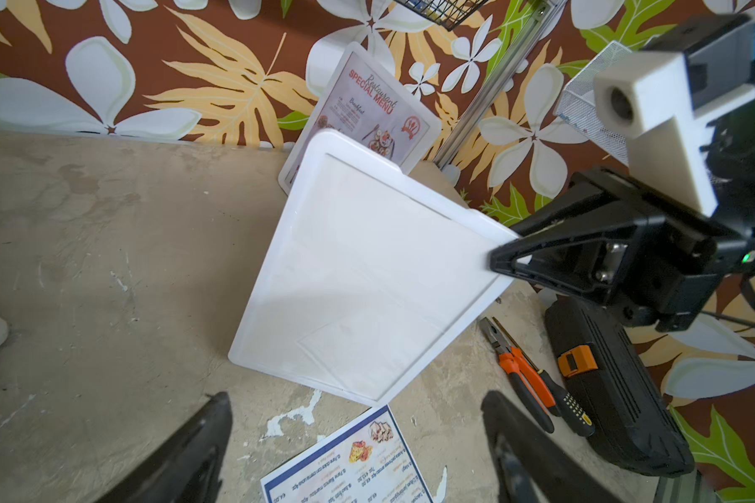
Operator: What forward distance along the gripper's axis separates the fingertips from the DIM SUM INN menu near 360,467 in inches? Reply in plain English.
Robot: Approx. 3.7 inches.
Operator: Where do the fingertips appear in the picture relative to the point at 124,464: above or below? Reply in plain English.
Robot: The fingertips appear above the point at 124,464 in the picture.
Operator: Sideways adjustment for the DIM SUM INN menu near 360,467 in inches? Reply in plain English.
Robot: Looks like 0.1 inches left.
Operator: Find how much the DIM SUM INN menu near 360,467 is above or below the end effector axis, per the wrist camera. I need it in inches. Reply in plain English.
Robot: It's 8.5 inches down.
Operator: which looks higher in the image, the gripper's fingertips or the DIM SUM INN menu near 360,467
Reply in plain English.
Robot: The gripper's fingertips are higher in the image.
